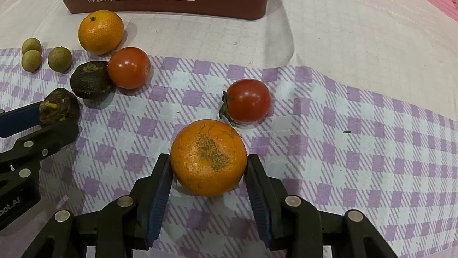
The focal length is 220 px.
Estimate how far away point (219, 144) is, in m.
0.107
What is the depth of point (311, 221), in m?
0.063
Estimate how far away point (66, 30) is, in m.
0.200
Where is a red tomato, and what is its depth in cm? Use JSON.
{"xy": [129, 64], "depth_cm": 14.0}
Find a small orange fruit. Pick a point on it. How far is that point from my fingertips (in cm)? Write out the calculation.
Where the fingertips would meet: pixel (210, 164), depth ~ 12.9 cm
Small orange fruit: pixel (208, 152), depth ~ 10.5 cm
Ahead = object depth - fingertip depth = 10.5 - 12.9 = -2.4 cm
Right of the fingertips ~ -0.1 cm
Down from the fingertips ~ -1.3 cm
Total distance = sqrt(ahead**2 + right**2 + down**2) = sqrt((-2.4)**2 + (-0.1)**2 + (-1.3)**2) = 2.7 cm
